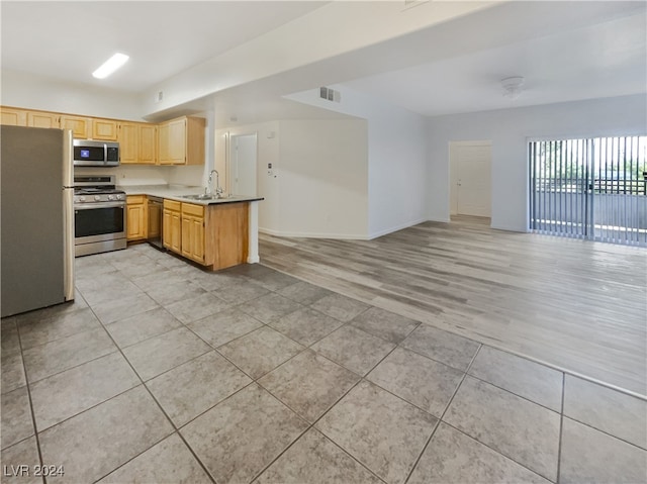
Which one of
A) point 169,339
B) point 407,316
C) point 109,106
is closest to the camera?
point 169,339

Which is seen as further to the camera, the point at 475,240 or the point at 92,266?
the point at 475,240

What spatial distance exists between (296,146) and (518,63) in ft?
12.6

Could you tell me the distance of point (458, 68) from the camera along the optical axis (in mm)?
4473

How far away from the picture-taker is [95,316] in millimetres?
2908

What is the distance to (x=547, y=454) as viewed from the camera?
4.96 ft

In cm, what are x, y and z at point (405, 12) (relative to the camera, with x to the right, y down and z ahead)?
(60, -166, 232)

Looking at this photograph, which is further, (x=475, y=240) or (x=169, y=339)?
(x=475, y=240)

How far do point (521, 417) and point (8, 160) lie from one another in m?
4.26

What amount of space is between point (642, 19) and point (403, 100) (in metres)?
3.76

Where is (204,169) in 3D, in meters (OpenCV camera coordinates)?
(-2.04, -1.25, 5.51)

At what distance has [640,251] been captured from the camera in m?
5.47

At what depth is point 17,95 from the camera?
15.3ft

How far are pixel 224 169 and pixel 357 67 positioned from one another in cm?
550

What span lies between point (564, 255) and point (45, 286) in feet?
22.6

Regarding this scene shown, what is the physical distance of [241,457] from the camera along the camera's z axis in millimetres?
1482

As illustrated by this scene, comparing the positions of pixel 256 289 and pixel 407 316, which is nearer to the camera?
pixel 407 316

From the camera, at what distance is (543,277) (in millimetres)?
4105

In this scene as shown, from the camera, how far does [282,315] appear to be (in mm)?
2977

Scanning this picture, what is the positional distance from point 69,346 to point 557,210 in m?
8.41

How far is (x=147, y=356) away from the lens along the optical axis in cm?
229

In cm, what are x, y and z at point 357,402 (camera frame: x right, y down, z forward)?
(20, 93, 185)

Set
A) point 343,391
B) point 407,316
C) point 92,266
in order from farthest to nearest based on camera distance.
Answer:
1. point 92,266
2. point 407,316
3. point 343,391
